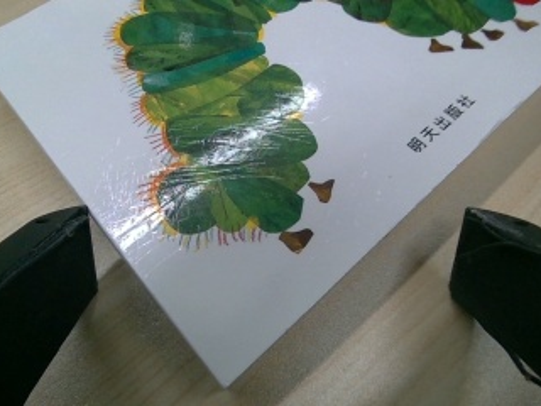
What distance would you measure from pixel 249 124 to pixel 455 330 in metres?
0.074

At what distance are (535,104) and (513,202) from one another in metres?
0.043

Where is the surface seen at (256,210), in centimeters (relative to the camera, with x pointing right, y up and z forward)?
(-0.3, -0.2, 8.2)

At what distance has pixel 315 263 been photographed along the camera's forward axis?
0.079 meters

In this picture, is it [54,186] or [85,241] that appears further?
[54,186]

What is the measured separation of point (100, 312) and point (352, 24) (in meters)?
0.106

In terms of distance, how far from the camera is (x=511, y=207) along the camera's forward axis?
0.115 meters

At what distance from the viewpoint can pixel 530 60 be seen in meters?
0.104

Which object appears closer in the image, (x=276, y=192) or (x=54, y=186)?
(x=276, y=192)

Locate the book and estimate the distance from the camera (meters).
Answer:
(239, 195), 0.083 meters

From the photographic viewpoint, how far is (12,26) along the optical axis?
100 millimetres

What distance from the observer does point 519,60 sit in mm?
104

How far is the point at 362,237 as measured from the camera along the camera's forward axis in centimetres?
8.2

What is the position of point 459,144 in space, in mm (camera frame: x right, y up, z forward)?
(45, 14, 92)

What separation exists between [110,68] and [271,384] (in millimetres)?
91

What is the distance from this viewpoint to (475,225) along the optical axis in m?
0.080

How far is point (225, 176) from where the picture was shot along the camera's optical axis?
84 millimetres
